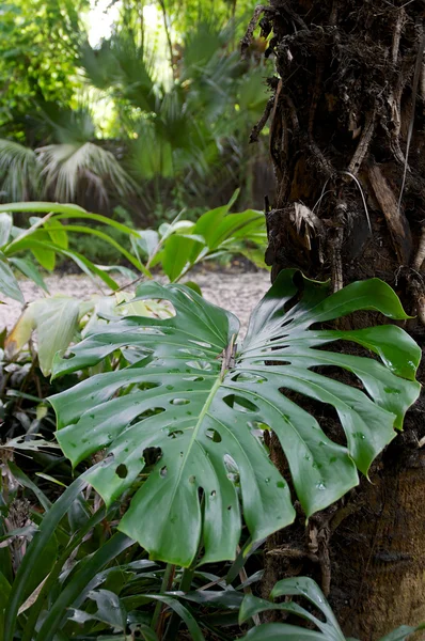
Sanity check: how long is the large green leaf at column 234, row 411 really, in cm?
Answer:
About 49.6 centimeters
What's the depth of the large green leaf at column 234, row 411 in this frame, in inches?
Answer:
About 51.3 inches
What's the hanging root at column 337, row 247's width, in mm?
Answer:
About 21 millimeters
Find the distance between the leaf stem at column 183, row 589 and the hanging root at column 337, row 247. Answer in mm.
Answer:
About 595 millimeters
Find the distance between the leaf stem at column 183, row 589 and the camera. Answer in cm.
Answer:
About 152.1 centimeters
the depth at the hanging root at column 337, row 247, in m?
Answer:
About 1.456 meters
